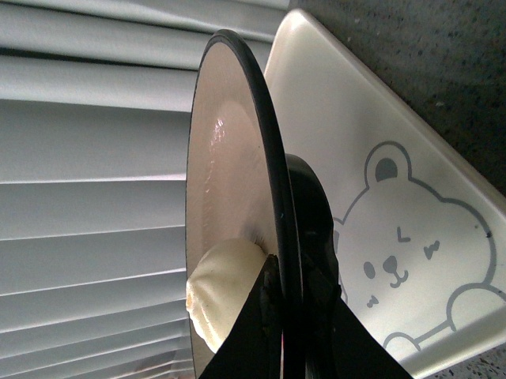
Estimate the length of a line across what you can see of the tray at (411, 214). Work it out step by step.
True span ≈ 18.2 cm
Edges: (347, 49), (466, 358)
Span in pixels = √((466 - 347)² + (358 - 49)²) = 331 px
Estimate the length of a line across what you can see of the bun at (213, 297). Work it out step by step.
True span ≈ 5.0 cm
Edges: (196, 332), (242, 239)
Span in pixels = √((242 - 196)² + (332 - 239)²) = 104 px
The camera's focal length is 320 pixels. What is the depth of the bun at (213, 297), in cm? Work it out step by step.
Depth = focal length · true span / span in pixels = 320 · 5.0 / 104 = 15.4 cm
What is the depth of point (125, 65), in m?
0.310
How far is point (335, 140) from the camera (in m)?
0.219
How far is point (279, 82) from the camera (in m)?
0.297
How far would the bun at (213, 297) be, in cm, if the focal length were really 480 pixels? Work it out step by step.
Depth = focal length · true span / span in pixels = 480 · 5.0 / 104 = 23.1 cm
